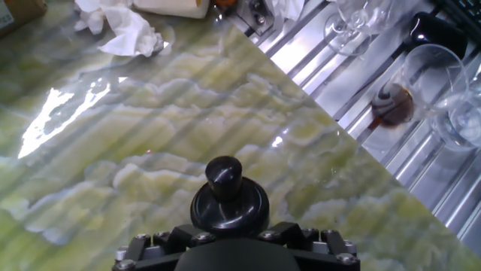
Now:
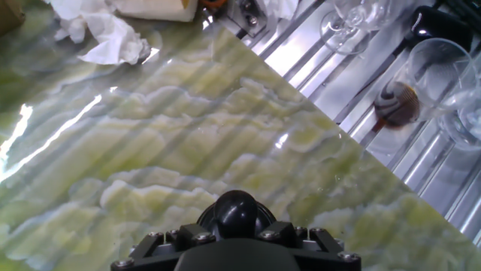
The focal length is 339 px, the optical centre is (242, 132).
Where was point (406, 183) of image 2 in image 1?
[397, 178]
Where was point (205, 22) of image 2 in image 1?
[216, 19]
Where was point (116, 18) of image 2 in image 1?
[132, 12]
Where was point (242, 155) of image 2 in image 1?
[246, 146]
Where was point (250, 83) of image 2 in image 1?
[256, 78]
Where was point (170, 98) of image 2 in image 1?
[181, 89]
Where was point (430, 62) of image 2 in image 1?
[425, 66]
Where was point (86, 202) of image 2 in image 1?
[100, 183]
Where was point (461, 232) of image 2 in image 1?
[446, 226]
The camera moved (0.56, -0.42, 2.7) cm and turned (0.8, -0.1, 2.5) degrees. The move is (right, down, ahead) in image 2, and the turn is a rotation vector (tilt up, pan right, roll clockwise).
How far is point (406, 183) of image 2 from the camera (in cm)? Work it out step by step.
Same point in image 1: (397, 178)
Lens distortion: small
Corrected for the turn = (397, 178) rotated by (-0.8, 0.1, -2.5) degrees = (400, 176)
Shift in y = 176 − 183 = -7 px, too small to triangulate
Depth ≈ 38.8 cm
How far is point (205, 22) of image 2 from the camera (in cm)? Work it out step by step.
Same point in image 1: (216, 19)
Lens distortion: small
Corrected for the turn = (216, 19) rotated by (-0.8, 0.1, -2.5) degrees = (212, 25)
Shift in x = 212 − 205 = 7 px, too small to triangulate
Depth ≈ 41.9 cm
